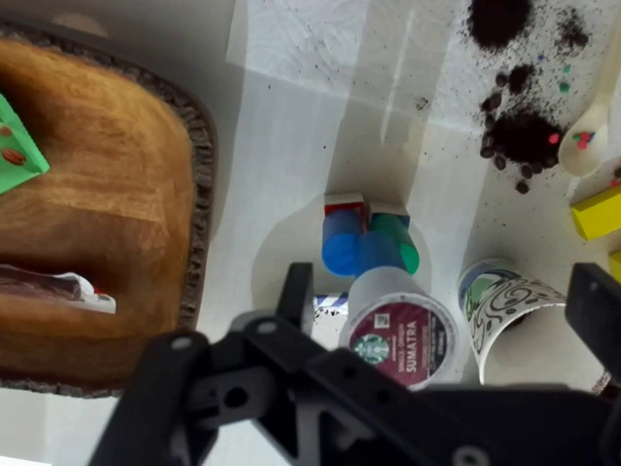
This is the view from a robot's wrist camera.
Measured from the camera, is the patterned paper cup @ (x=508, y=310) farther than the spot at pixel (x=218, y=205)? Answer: No
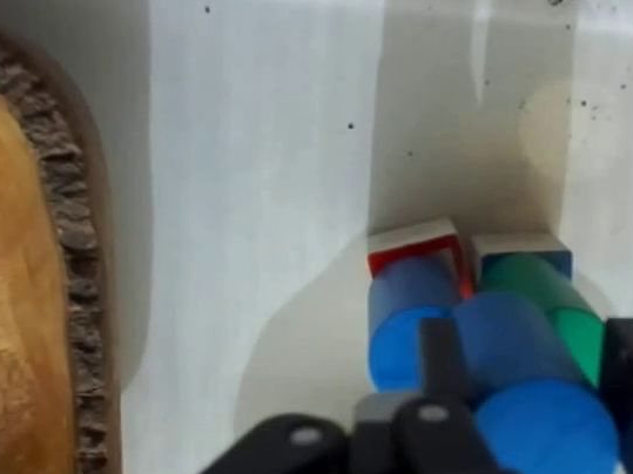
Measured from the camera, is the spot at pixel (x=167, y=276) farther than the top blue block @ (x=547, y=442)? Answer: Yes
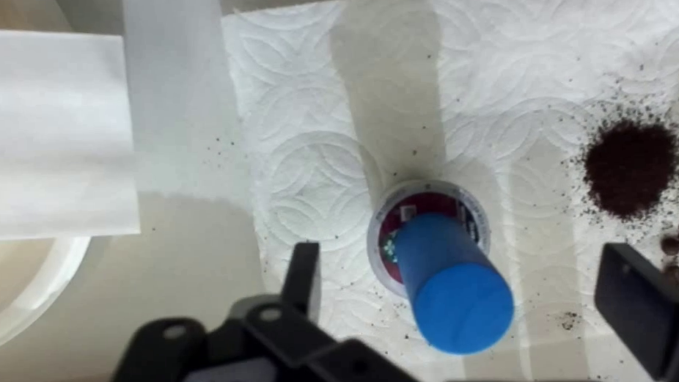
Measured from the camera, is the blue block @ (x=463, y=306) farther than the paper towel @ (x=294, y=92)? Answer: No
